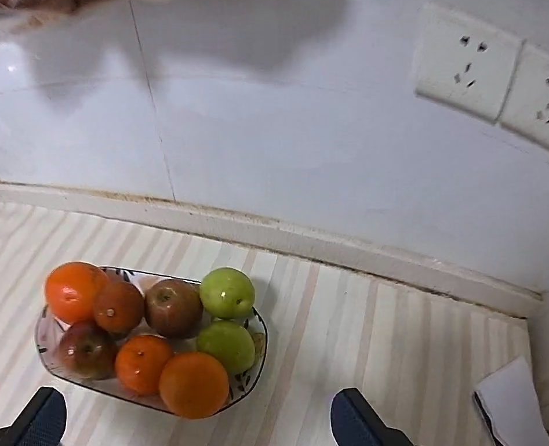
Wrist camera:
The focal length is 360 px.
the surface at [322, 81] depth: 0.31 meters
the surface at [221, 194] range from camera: 0.44 meters
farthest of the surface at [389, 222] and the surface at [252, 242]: The surface at [252, 242]
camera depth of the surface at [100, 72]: 0.34 meters
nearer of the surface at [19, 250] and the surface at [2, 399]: The surface at [2, 399]
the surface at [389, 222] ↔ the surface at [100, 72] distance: 0.36 meters
